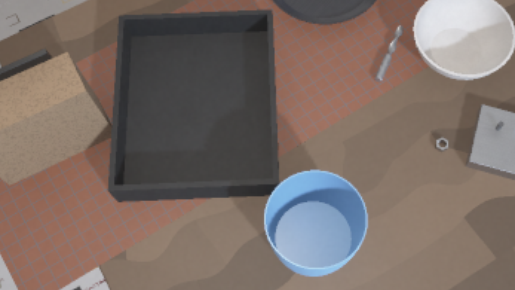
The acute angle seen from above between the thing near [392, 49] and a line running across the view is 65 degrees.
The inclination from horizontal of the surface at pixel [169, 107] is 0 degrees.
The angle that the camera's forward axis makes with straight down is 25 degrees.
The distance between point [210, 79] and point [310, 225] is 0.206 metres.
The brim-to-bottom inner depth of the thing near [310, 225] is 0.067 metres.
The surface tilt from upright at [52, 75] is 90 degrees.
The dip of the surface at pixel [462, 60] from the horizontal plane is 0 degrees.
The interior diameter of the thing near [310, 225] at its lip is 0.092 metres.
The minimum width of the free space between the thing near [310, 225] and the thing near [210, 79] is 0.013 metres.
